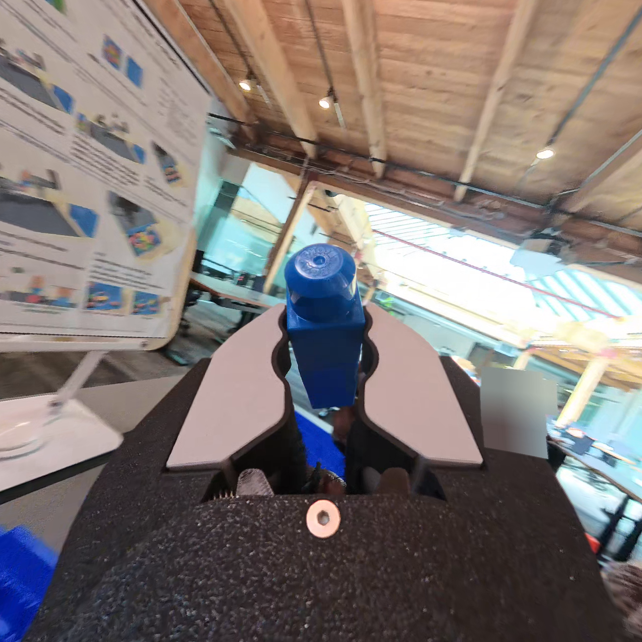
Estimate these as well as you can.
The photo places pixel (538, 74) at a depth of 7.5 ft.
Measured point to point, pixel (639, 296) and pixel (538, 74) are 13.5 ft apart.
Looking through the camera, pixel (639, 296) is about 14.2 ft away.
Pixel (470, 133) sits 10.3 ft from the camera.
Measured in 3D, the distance from pixel (499, 67) to pixel (537, 222) is 7.9 ft.
The distance from pixel (593, 161) to pixel (558, 476) is 13.9 ft.
In this image, the depth of pixel (558, 476) is roughly 13.5 ft.
